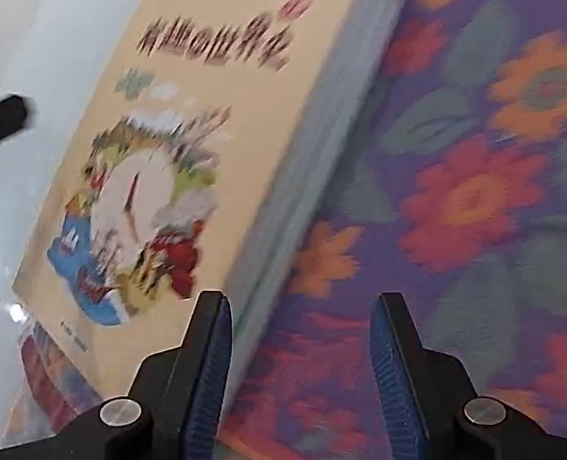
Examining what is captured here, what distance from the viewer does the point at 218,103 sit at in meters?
0.232

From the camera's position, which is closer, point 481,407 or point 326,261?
point 481,407

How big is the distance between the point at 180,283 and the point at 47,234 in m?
0.126

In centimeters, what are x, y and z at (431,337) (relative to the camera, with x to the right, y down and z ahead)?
(4.9, 3.6, 17.3)

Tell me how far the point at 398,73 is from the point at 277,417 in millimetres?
144

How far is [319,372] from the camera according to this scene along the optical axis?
0.195 meters

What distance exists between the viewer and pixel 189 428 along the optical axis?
81 mm

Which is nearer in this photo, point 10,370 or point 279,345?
point 279,345

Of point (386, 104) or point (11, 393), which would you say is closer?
point (386, 104)

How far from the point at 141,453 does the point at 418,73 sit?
0.581 feet

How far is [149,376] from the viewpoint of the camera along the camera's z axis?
3.76 inches

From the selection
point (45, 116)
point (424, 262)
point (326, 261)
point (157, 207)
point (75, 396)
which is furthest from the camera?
point (45, 116)

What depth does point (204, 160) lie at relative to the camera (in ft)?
0.744

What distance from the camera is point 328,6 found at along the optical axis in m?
0.207

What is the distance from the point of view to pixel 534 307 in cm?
15.5

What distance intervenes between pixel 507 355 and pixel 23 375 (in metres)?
0.315

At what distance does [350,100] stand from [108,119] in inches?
5.73

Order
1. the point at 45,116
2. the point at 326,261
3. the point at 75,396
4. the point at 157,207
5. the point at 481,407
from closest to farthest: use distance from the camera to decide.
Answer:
the point at 481,407 → the point at 326,261 → the point at 157,207 → the point at 75,396 → the point at 45,116

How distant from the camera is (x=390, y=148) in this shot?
202 mm

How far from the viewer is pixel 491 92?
0.598 feet

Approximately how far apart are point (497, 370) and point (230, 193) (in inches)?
4.67

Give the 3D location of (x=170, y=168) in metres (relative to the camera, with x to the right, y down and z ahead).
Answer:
(-0.051, -0.027, 0.240)

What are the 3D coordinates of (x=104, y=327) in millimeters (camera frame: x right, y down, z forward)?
(-83, 47, 241)
